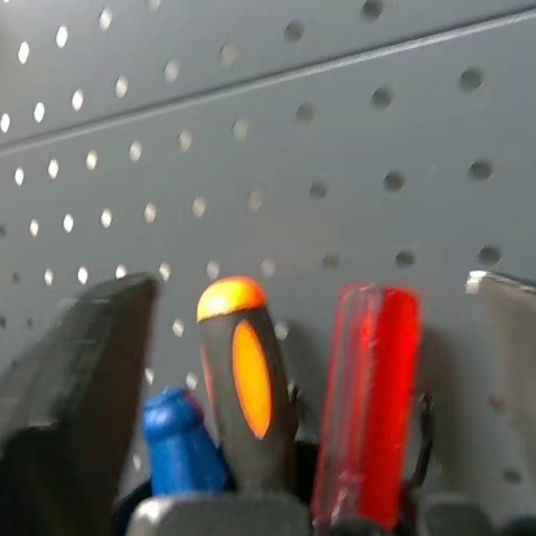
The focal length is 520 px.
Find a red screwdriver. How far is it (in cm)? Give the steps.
Pixel: (368, 387)
Edges: (324, 408), (410, 418)
Size in the image = sqrt((410 - 324)**2 + (418 - 408)**2) = 87 px
Physical size ~ 2.3 cm
Depth = focal length * physical size / size in the image = 520 * 2.3 / 87 = 13.7 cm
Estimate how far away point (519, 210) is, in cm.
13.8
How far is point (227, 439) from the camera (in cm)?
14.8
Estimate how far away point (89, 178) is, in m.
0.21
